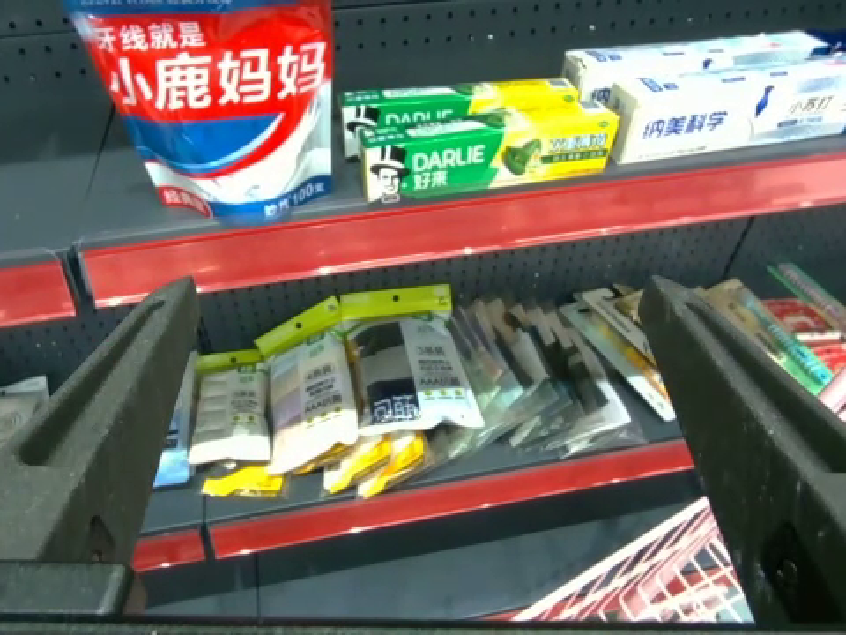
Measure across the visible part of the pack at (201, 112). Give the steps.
Real span ≈ 13.0 cm
Edge pixels: (118, 112), (330, 112)
Apparent span = 330 - 118 = 212 px
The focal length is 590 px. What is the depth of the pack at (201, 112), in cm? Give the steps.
Depth = focal length · real span / apparent span = 590 · 13.0 / 212 = 36.2 cm
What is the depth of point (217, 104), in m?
0.347
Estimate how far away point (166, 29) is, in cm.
32.6
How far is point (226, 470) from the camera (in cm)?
71.6
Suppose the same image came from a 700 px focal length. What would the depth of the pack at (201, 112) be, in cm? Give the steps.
Depth = focal length · real span / apparent span = 700 · 13.0 / 212 = 42.9 cm
